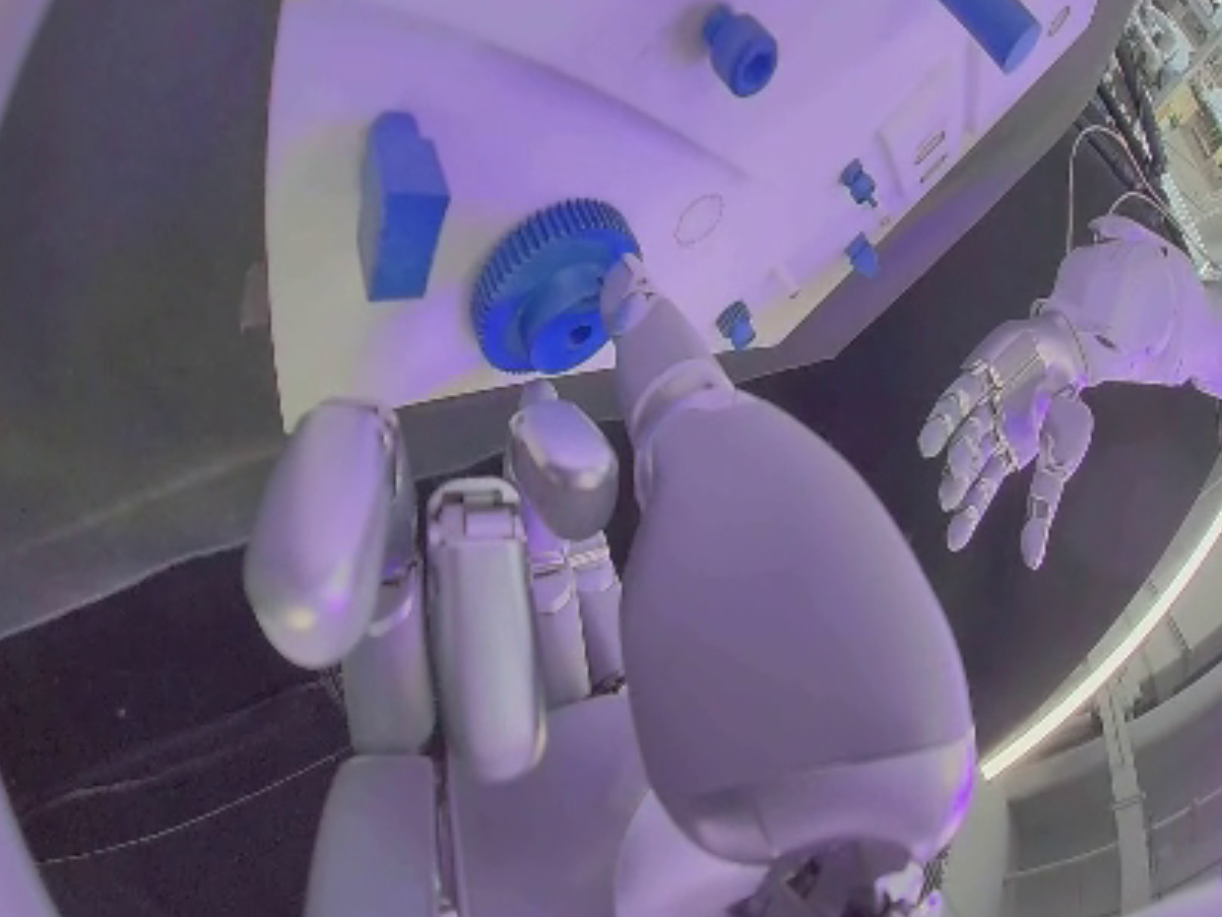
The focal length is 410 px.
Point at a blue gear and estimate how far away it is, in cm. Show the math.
Location: (550, 284)
Edge pixels: (519, 373), (579, 200)
Size in pixels = √((579 − 519)² + (373 − 200)²) = 183 px
Physical size ≈ 5.5 cm
Depth = focal length × physical size / size in pixels = 410 × 5.5 / 183 = 12.3 cm
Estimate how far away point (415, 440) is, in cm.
16.8
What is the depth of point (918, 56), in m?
0.128
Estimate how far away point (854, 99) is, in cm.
13.7
